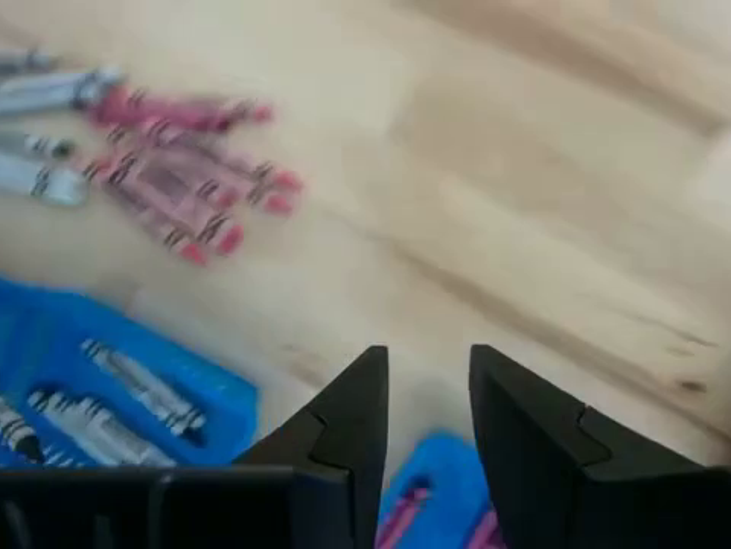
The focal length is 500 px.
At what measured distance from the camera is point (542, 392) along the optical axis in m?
0.079

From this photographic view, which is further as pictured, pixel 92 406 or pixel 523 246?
pixel 92 406

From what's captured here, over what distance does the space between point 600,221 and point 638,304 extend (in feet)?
0.158

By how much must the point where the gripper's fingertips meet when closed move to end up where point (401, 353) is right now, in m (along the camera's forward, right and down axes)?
(0.164, 0.005, 0.024)

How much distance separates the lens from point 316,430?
0.218 feet

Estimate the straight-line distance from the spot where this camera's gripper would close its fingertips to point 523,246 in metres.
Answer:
0.169

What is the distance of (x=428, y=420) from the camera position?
273mm

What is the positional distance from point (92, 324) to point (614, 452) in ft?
0.805

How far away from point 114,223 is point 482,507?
0.264 metres

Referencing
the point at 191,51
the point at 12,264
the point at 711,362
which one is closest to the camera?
the point at 711,362

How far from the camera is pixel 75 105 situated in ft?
0.929

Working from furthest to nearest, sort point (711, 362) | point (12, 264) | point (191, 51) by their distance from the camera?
point (12, 264) > point (191, 51) > point (711, 362)

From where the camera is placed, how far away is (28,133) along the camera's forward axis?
0.291 metres

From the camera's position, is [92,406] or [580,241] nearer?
[580,241]

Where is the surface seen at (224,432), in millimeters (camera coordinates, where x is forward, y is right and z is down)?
(285, -80, 91)

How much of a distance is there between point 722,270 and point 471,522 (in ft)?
0.627

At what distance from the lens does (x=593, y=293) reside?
0.840ft

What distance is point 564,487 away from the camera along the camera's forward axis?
0.201 ft

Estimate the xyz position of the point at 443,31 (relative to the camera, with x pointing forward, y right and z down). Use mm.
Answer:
(257, 42, -128)

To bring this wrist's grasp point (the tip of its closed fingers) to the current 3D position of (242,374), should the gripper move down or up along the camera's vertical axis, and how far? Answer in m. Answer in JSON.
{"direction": "down", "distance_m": 0.038}

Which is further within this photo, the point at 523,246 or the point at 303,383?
the point at 303,383

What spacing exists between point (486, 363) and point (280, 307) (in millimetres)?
199

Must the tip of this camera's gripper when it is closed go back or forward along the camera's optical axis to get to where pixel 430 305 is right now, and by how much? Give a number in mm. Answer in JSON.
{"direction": "forward", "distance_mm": 160}

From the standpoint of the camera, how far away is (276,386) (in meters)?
0.283

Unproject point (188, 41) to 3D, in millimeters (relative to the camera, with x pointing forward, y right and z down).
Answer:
(276, -98, -128)

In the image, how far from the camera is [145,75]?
0.281m

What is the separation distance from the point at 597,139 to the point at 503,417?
216mm
